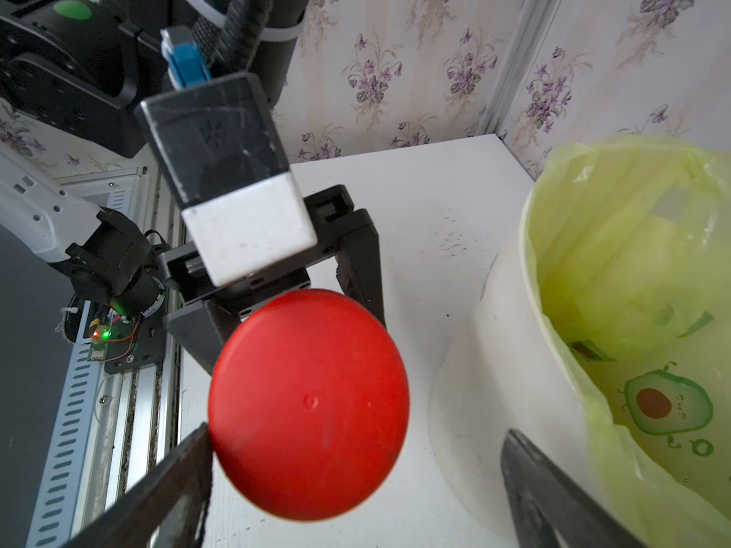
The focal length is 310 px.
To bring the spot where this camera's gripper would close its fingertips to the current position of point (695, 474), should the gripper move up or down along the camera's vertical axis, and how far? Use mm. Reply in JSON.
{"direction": "down", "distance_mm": 101}

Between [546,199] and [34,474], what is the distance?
1.876ft

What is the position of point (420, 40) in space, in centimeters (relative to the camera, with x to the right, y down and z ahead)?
(10.5, -42.4, 60.1)

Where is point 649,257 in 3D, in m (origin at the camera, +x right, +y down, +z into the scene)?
(0.242, -0.013, 0.271)

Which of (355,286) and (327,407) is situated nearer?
(327,407)

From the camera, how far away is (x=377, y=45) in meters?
0.584

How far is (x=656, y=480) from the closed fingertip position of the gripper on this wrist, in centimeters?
10.7

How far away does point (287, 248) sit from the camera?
0.086 metres

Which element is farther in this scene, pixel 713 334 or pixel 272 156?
pixel 713 334

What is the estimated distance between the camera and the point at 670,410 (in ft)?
0.971

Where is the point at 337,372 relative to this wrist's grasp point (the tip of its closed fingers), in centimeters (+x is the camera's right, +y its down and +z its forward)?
(-0.6, -2.2, 0.0)

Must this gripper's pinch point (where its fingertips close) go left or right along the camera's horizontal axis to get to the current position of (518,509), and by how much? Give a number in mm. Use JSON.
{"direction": "right", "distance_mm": 44}

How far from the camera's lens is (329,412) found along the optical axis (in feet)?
0.306

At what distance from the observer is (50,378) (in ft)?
1.275

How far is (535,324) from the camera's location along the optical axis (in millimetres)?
147

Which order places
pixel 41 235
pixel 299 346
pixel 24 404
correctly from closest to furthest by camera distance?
pixel 299 346 < pixel 41 235 < pixel 24 404

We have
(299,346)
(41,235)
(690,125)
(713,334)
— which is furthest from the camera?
(690,125)

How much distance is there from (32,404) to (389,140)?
76.0 centimetres

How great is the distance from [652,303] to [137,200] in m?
0.757

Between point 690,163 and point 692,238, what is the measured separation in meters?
0.053

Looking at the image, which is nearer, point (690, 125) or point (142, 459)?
point (142, 459)

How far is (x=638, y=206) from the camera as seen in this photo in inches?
10.29

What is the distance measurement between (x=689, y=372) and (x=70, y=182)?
0.948m

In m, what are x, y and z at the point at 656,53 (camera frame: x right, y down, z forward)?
(0.429, -0.305, 0.469)

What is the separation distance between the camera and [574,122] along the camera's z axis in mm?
601

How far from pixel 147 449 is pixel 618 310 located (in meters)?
0.531

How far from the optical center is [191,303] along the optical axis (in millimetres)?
149
